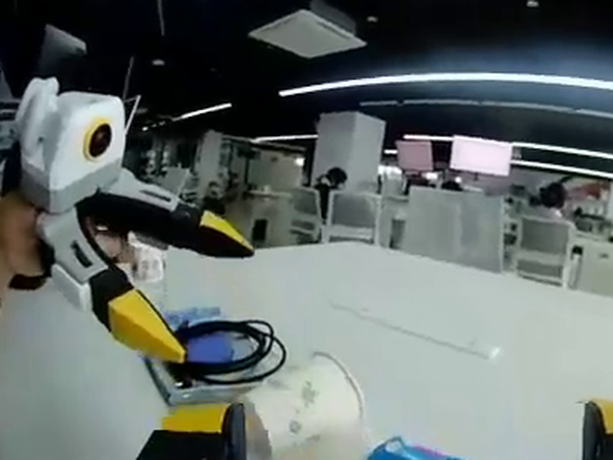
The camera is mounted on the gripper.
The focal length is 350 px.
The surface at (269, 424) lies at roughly 0.221 meters from the camera.
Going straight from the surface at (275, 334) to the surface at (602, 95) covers 5.018 meters.
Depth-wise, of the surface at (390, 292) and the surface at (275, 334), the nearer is the surface at (275, 334).
